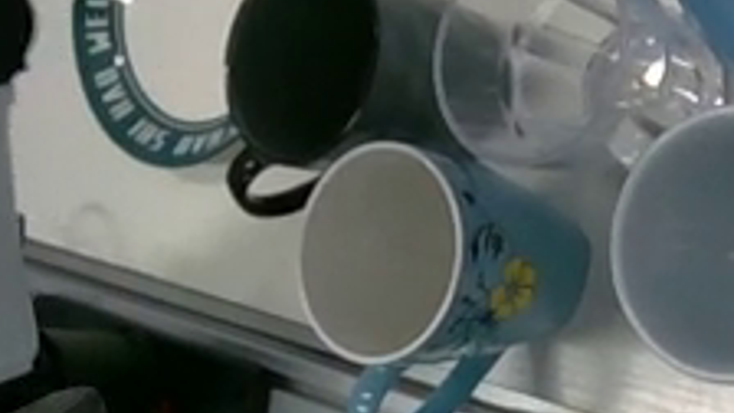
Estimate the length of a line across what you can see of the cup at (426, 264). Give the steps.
Physical size: about 9.3 cm
Opposite edges: (328, 345), (521, 187)
Size in pixels = sqrt((521 - 328)^2 + (345 - 187)^2) = 249 px
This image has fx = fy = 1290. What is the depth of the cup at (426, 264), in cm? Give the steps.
Distance = focal length * physical size / size in pixels = 1290 * 9.3 / 249 = 48.2 cm
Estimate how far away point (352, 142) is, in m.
0.51
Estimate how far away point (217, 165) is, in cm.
68.2
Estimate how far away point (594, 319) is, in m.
0.54
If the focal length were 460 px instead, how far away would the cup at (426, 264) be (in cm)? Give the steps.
Distance = focal length * physical size / size in pixels = 460 * 9.3 / 249 = 17.2 cm
